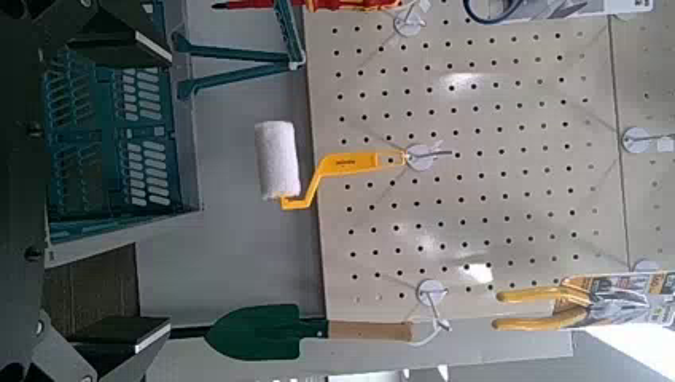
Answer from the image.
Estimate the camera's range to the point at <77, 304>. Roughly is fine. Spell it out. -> Fourteen inches
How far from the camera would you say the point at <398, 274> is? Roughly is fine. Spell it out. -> Seventeen inches
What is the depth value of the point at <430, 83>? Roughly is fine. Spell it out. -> Seventeen inches
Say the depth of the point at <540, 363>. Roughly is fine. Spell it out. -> Nineteen inches
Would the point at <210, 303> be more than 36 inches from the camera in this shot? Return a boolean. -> False
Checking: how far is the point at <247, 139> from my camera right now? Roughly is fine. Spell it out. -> Nineteen inches
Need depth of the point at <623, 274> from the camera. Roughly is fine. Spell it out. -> Seventeen inches
